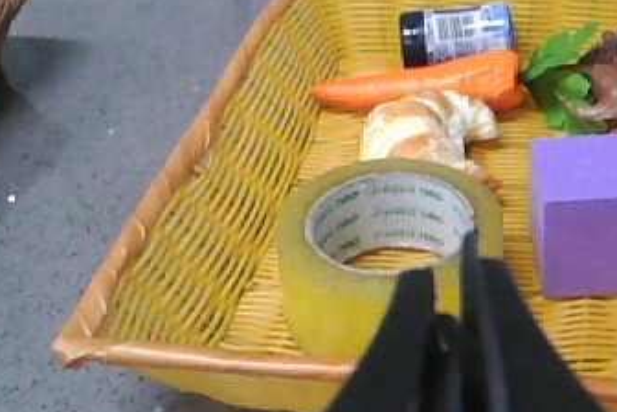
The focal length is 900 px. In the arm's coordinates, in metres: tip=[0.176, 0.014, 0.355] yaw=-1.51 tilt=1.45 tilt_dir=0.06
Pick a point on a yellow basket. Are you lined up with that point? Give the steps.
Yellow basket: at (171, 258)
Where the gripper would land if it went straight down: below the picture
Offset right in the picture ≈ -0.139 m
Offset up in the picture ≈ 0.260 m
Picture right, in the arm's axes = (cos(yaw), sin(yaw)) = (cos(-1.51), sin(-1.51)) = (0.061, -0.998)
Picture up, in the arm's axes = (-sin(yaw), cos(yaw)) = (0.998, 0.061)
Move = offset right × picture right + offset up × picture up = -0.139 × (0.061, -0.998) + 0.260 × (0.998, 0.061) = (0.251, 0.155) m
New position = tip + move = (0.176, 0.014) + (0.251, 0.155) = (0.427, 0.169) m
Length of the move = √(0.251² + 0.155²) = 0.295 m
Lined up (within 0.02 m)? 0.295 ≥ 0.02, so no
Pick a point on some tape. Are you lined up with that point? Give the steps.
Tape: at (371, 252)
Where the gripper would land if it went straight down: below the picture
Offset right in the picture ≈ -0.050 m
Offset up in the picture ≈ 0.308 m
Picture right, in the arm's axes = (cos(yaw), sin(yaw)) = (cos(-1.51), sin(-1.51)) = (0.061, -0.998)
Picture up, in the arm's axes = (-sin(yaw), cos(yaw)) = (0.998, 0.061)
Move = offset right × picture right + offset up × picture up = -0.050 × (0.061, -0.998) + 0.308 × (0.998, 0.061) = (0.304, 0.069) m
New position = tip + move = (0.176, 0.014) + (0.304, 0.069) = (0.480, 0.083) m
Length of the move = √(0.304² + 0.069²) = 0.312 m
Lined up (within 0.02 m)? 0.312 ≥ 0.02, so no
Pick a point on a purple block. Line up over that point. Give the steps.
Purple block: at (597, 212)
Where the gripper would land if it went straight down: below the picture
Offset right in the picture ≈ 0.064 m
Offset up in the picture ≈ 0.269 m
Picture right, in the arm's axes = (cos(yaw), sin(yaw)) = (cos(-1.51), sin(-1.51)) = (0.061, -0.998)
Picture up, in the arm's axes = (-sin(yaw), cos(yaw)) = (0.998, 0.061)
Move = offset right × picture right + offset up × picture up = 0.064 × (0.061, -0.998) + 0.269 × (0.998, 0.061) = (0.272, -0.047) m
New position = tip + move = (0.176, 0.014) + (0.272, -0.047) = (0.448, -0.033) m
Length of the move = √(0.272² + (-0.047)²) = 0.276 m
Lined up already (within 0.02 m)? 0.276 ≥ 0.02, so no
